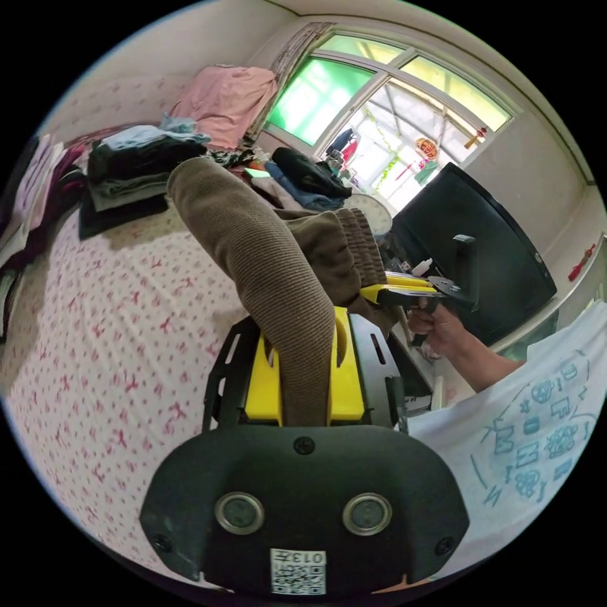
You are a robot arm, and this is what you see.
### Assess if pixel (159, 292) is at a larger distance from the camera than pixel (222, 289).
no

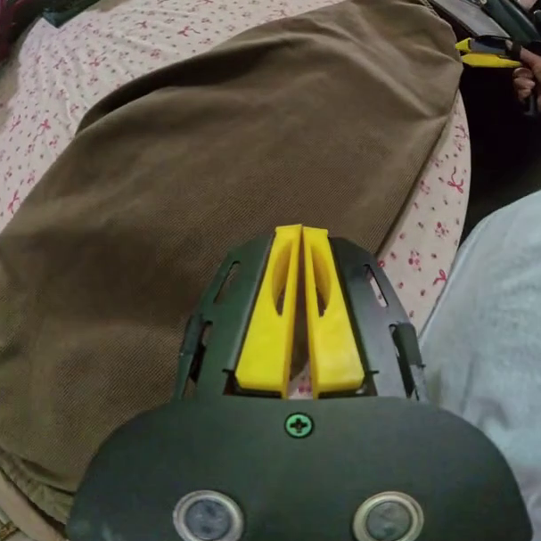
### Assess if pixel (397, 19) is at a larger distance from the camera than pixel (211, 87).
yes

